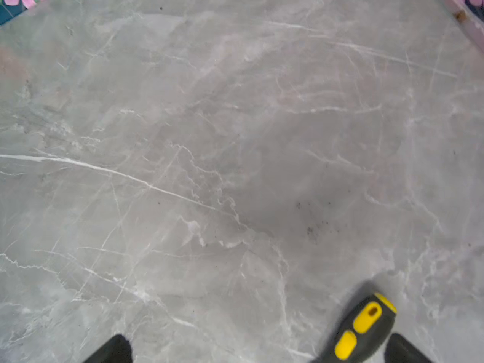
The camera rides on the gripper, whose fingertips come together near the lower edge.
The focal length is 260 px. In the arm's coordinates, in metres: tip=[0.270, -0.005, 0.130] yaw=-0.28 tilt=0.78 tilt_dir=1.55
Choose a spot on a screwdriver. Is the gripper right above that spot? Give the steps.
Screwdriver: at (363, 331)
Going straight down, the gripper lands at: (280, 311)
Offset right in the image ≈ 0.056 m
Offset up in the image ≈ -0.008 m
Image right, in the arm's axes = (cos(yaw), sin(yaw)) = (cos(-0.28), sin(-0.28)) = (0.961, -0.276)
Image up, in the arm's axes = (-sin(yaw), cos(yaw)) = (0.276, 0.961)
Move = offset right * image right + offset up * image up = 0.056 * (0.961, -0.276) + (-0.008) * (0.276, 0.961) = (0.052, -0.023) m
New position = tip + move = (0.270, -0.005) + (0.052, -0.023) = (0.322, -0.028) m
Distance to move = sqrt(0.052^2 + (-0.023)^2) = 0.057 m
Lined up (within 0.02 m)? 0.057 >= 0.02, so no
